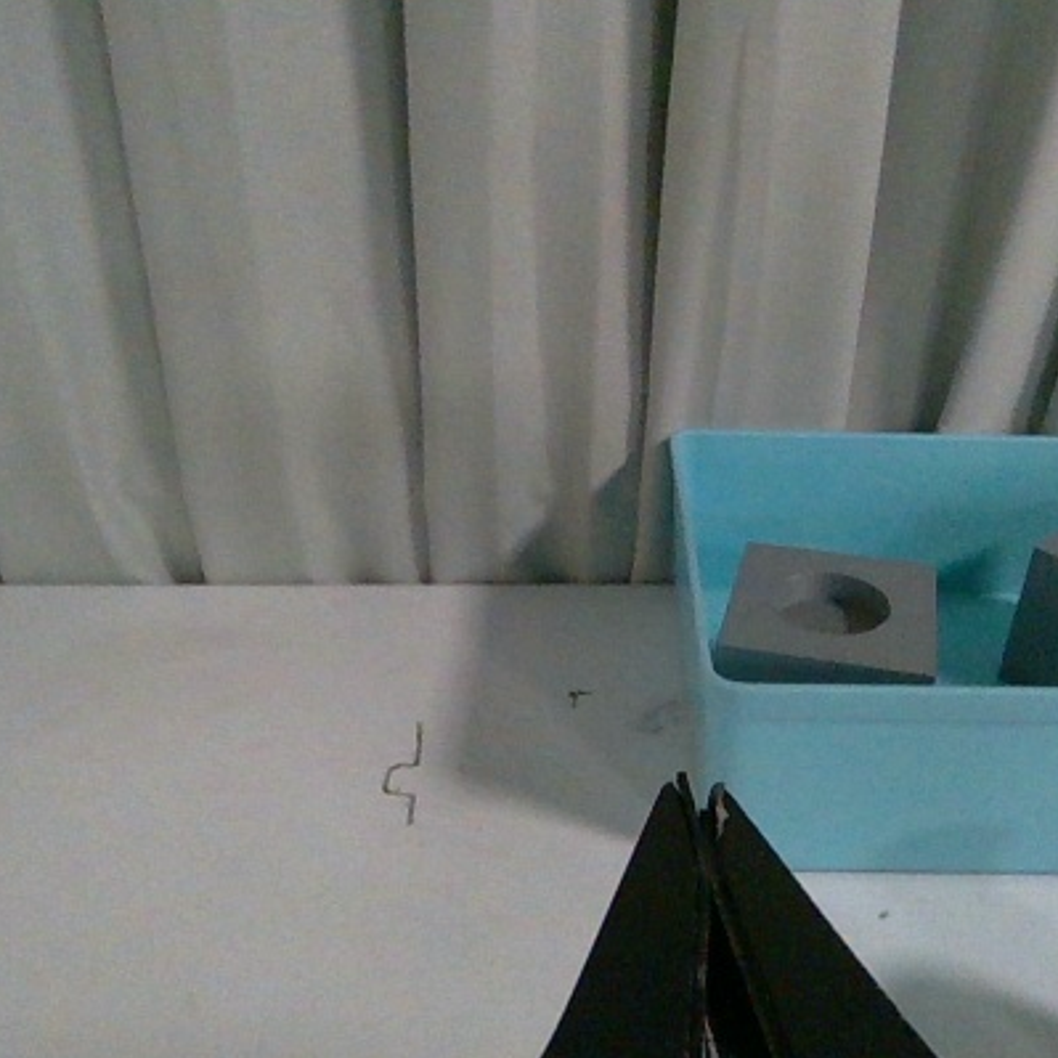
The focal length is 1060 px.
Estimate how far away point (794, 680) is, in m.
0.439
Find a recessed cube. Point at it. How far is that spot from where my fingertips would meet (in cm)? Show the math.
Where the fingertips would meet: at (669, 792), depth ≈ 10.2 cm
Recessed cube: at (810, 613), depth ≈ 48.2 cm
Forward = object depth - fingertip depth = 48.2 - 10.2 = 38.0 cm
Right of the fingertips ≈ 9.7 cm
Down from the fingertips ≈ -0.1 cm
Total distance = sqrt(forward^2 + right^2 + down^2) = sqrt(38.0^2 + 9.7^2 + (-0.1)^2) = 39.2 cm
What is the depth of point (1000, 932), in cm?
42.0
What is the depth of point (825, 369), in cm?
56.9
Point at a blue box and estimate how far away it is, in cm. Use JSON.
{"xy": [987, 799], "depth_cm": 41.8}
